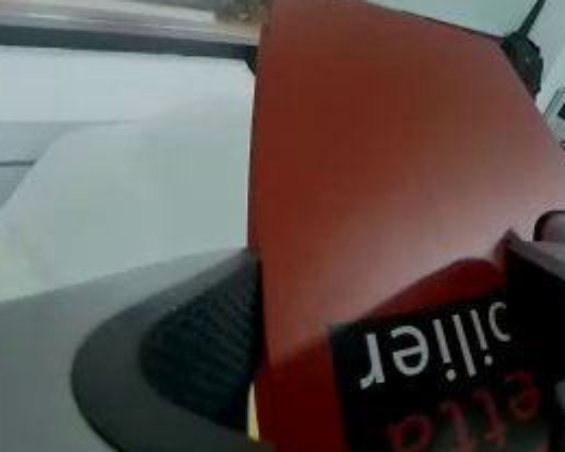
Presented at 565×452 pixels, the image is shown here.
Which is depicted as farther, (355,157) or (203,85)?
(203,85)

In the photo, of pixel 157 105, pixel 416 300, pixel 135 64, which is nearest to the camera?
pixel 416 300

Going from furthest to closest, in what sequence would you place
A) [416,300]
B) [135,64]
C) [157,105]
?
[135,64] > [157,105] > [416,300]

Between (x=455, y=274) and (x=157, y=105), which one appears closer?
(x=455, y=274)

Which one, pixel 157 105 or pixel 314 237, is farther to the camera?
pixel 157 105

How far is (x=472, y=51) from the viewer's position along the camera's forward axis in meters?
0.151

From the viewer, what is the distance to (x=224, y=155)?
1.964 ft

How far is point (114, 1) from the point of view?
75.4 cm

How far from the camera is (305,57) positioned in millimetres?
126

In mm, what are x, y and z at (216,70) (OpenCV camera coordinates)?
(-200, -403, 855)

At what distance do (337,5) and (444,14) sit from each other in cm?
124.3

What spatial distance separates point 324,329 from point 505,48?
1.994 metres

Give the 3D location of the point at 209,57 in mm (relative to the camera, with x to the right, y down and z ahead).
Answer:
(-234, -460, 890)

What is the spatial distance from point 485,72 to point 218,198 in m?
0.514

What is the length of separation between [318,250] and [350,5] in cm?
12.4

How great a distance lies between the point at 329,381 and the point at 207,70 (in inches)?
35.12

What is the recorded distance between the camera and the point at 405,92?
127mm

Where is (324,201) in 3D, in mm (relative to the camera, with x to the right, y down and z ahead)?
(14, -8, 116)

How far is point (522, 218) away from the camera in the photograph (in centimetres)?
11.9

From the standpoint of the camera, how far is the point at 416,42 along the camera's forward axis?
0.459ft

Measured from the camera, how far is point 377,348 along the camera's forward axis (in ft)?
0.346

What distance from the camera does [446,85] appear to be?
0.130 m

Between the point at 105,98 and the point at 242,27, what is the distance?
0.508 m
